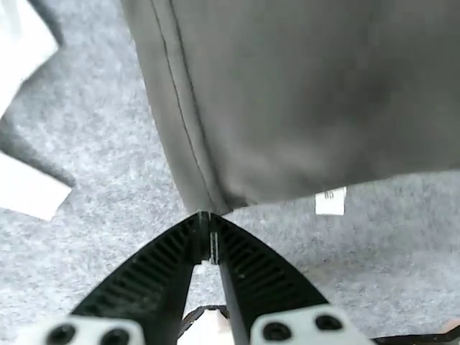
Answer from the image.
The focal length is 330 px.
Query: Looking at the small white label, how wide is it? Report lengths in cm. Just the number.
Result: 1.7
